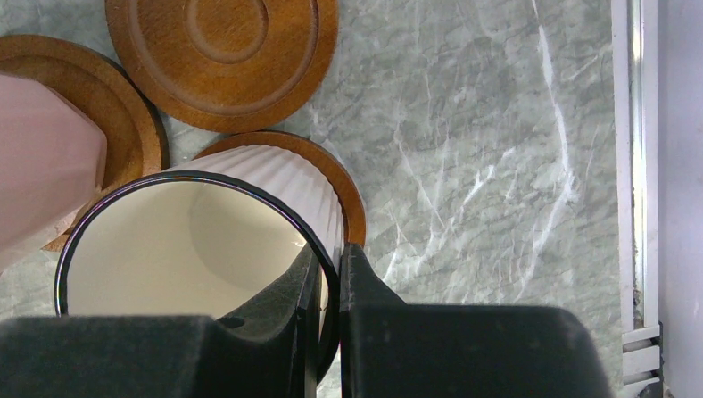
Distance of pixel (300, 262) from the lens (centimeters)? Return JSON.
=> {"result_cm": 12.0}
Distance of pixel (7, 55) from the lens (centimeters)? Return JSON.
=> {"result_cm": 18.4}
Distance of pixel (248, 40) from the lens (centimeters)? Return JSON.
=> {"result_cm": 19.3}
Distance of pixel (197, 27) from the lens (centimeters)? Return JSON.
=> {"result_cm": 18.9}
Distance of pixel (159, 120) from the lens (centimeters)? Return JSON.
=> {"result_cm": 20.1}
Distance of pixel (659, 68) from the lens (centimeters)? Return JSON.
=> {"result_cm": 24.0}
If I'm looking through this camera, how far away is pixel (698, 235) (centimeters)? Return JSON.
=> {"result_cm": 25.1}
